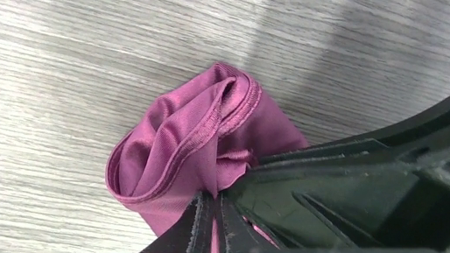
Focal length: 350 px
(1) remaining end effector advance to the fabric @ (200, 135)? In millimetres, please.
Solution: Around 17 millimetres
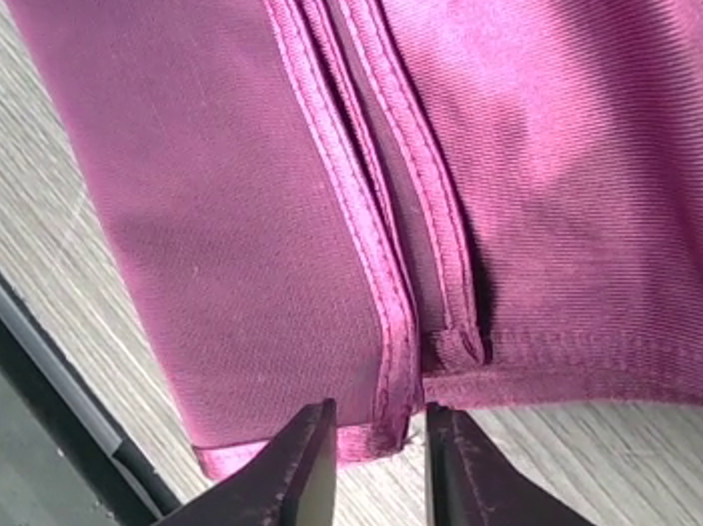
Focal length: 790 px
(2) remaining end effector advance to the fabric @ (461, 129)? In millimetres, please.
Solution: Around 31 millimetres
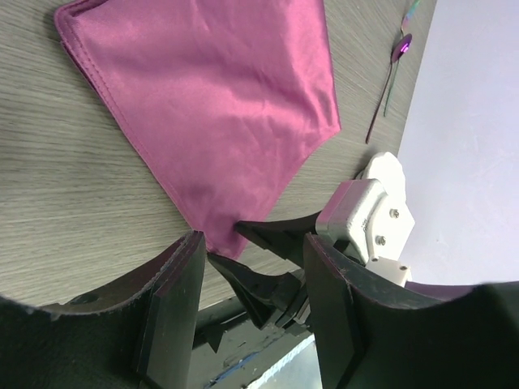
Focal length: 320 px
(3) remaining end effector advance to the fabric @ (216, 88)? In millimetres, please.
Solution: Around 149 millimetres
